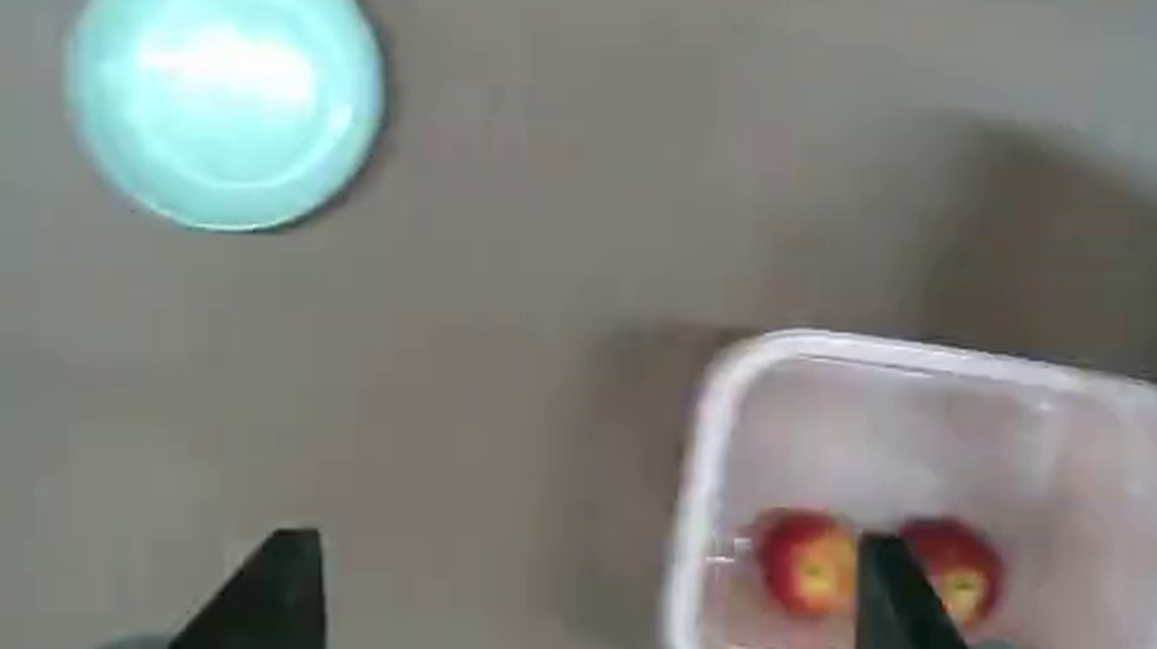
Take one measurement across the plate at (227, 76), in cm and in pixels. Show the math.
True span: about 21.0 cm
Opposite edges: (64, 81), (383, 81)
Span in the image = 383 - 64 = 319 px
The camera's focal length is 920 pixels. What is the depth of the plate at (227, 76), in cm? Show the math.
Distance = focal length * true span / span in the image = 920 * 21.0 / 319 = 60.6 cm
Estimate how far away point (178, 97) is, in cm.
62.2
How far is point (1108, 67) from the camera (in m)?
0.704
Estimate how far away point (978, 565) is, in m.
0.650
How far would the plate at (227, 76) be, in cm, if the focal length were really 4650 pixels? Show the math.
Distance = focal length * true span / span in the image = 4650 * 21.0 / 319 = 306.1 cm
